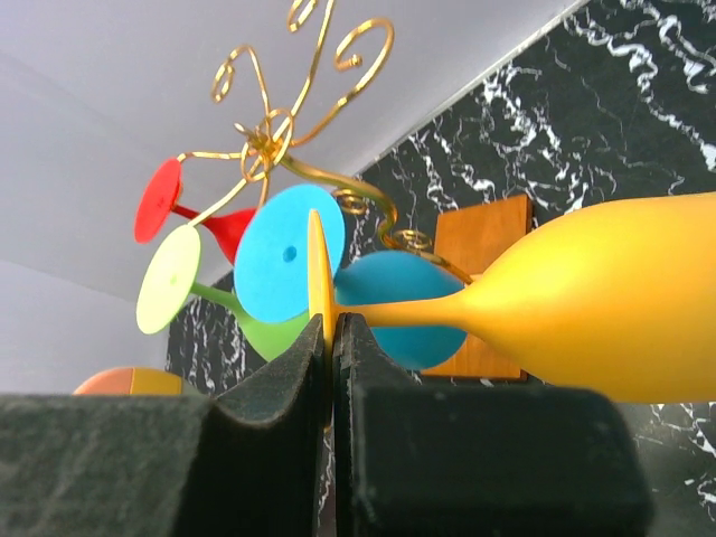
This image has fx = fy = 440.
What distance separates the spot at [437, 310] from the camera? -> Its depth is about 0.164 m.
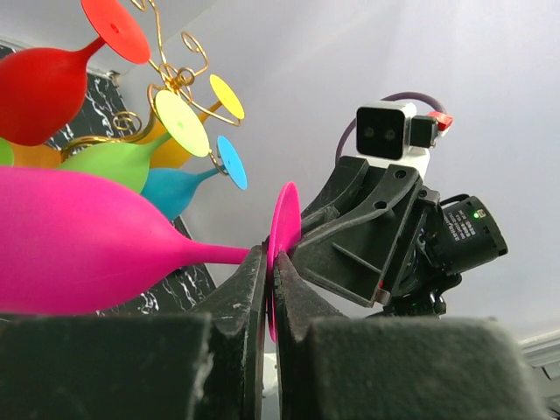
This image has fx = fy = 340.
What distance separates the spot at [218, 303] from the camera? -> Its depth is about 0.086 m.
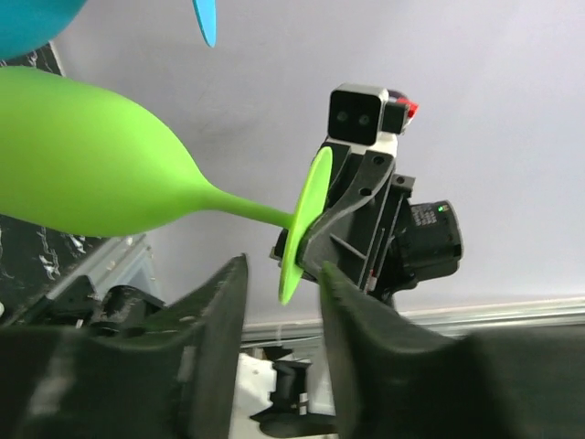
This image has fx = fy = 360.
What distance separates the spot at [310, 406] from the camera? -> Its depth is about 0.493 m.
